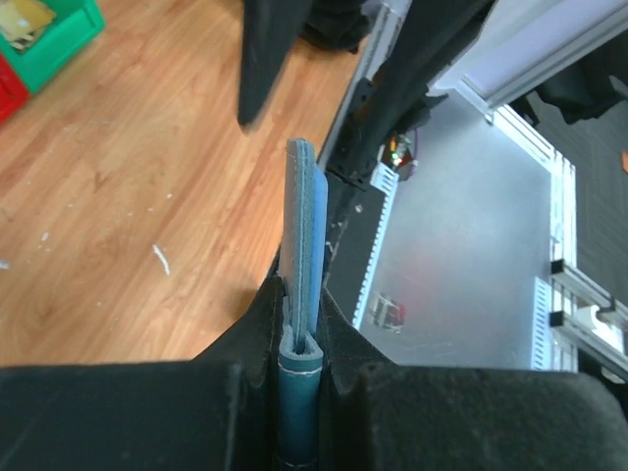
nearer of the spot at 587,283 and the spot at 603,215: The spot at 587,283.
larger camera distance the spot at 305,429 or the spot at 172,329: The spot at 172,329.
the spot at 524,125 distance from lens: 94.0 centimetres.
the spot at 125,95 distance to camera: 46.3 centimetres.
